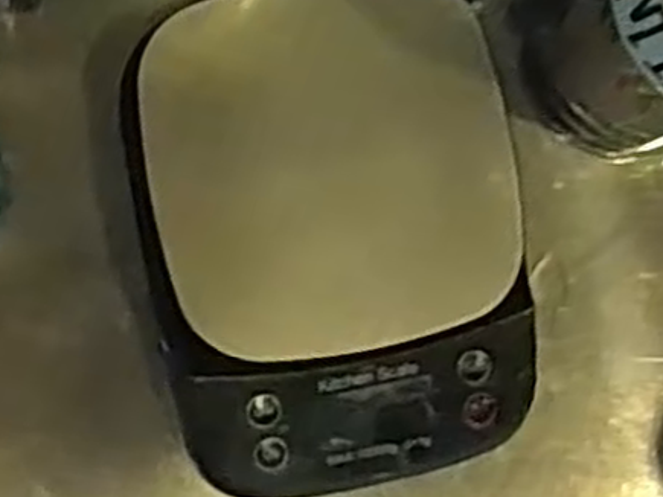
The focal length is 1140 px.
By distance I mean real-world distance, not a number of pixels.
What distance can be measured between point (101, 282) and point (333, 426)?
0.110 metres

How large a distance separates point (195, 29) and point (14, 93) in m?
0.081

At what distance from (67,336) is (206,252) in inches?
2.61

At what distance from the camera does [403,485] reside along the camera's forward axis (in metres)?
0.477

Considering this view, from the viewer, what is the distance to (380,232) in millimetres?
457

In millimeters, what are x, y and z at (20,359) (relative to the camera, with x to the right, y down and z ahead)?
(-126, 45, 452)

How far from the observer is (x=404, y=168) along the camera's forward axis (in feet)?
1.509

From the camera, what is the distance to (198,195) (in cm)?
45.1

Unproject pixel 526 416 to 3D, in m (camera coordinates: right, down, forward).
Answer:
(0.082, 0.072, 0.495)

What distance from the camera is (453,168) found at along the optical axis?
458 mm

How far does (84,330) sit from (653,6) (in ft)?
0.793

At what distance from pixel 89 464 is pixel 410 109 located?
0.193m

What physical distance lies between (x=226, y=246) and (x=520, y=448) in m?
0.152

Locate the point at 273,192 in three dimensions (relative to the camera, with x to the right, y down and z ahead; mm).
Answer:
(-24, -22, 460)

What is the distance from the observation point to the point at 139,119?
44.1 centimetres

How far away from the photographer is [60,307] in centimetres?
45.4

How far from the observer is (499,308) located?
46.4 centimetres

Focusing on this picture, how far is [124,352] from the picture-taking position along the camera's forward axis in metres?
0.457
